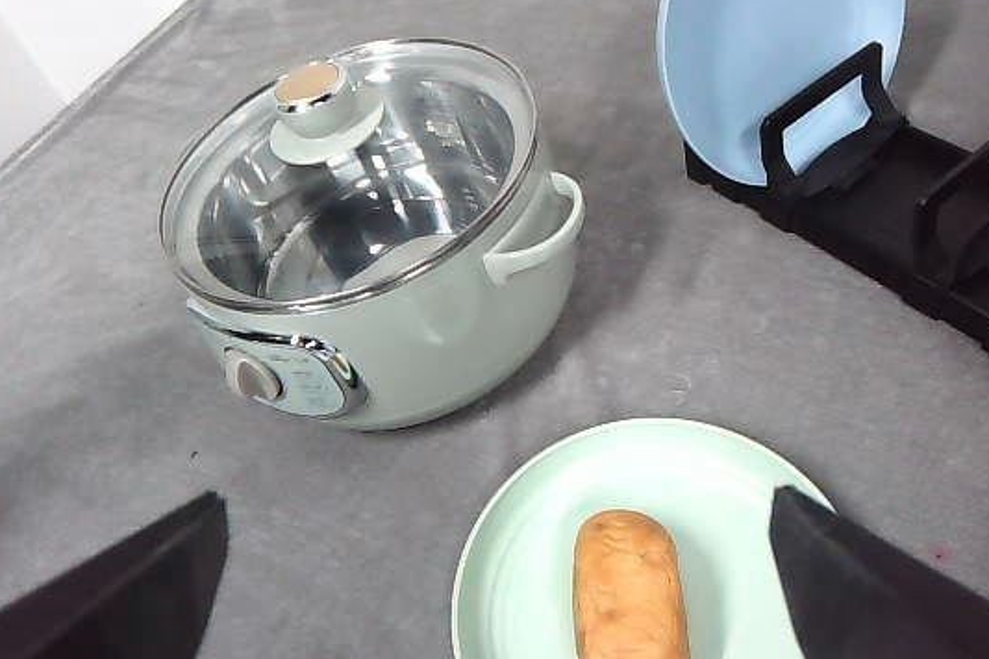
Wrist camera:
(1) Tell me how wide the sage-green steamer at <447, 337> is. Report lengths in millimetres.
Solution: 219 millimetres
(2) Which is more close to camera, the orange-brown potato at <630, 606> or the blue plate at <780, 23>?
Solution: the orange-brown potato
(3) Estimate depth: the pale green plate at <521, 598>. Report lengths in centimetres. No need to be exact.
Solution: 44 centimetres
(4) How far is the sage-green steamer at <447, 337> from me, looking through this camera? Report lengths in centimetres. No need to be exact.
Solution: 46 centimetres
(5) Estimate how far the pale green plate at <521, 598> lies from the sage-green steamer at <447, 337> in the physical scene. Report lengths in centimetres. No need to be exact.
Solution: 14 centimetres
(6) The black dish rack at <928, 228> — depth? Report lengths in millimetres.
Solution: 483 millimetres
